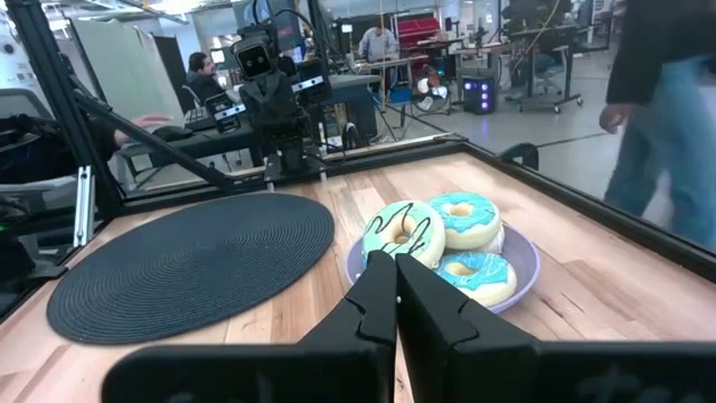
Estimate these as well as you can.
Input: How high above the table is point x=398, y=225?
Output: 7.0 cm
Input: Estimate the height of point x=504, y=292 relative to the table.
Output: 3.6 cm
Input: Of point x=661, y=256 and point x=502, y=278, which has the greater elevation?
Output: point x=502, y=278
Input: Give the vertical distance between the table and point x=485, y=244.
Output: 3.5 cm
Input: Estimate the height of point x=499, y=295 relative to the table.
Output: 3.6 cm
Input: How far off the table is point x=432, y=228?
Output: 7.4 cm
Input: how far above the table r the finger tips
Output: 17.5 cm
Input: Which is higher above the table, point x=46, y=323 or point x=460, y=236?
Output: point x=460, y=236
